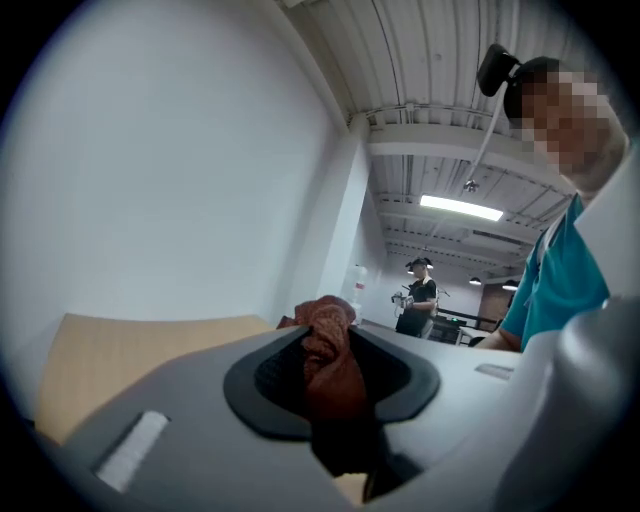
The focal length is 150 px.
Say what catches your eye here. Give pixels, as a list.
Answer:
- cloth (325, 344)

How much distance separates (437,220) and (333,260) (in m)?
2.706

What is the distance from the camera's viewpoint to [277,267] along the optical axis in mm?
1015

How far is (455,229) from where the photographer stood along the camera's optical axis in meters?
2.914

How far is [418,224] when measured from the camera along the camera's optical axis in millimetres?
3472

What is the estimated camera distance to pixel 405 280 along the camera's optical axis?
4267mm

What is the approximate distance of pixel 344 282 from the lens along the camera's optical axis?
5.771 ft

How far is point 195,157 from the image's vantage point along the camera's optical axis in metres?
0.450

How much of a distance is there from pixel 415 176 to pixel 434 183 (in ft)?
1.133

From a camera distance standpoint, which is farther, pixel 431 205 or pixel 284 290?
pixel 431 205

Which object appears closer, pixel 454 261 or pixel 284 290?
pixel 284 290

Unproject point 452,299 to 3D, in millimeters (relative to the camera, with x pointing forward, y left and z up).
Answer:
(3642, -3990, -1422)

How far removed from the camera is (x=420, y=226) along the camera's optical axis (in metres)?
3.529

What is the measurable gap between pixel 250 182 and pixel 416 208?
10.302ft

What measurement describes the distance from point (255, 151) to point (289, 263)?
76.6 cm

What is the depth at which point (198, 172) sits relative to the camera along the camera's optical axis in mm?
482

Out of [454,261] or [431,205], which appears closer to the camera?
[431,205]

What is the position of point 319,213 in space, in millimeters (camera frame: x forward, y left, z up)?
(1196, 18, 321)
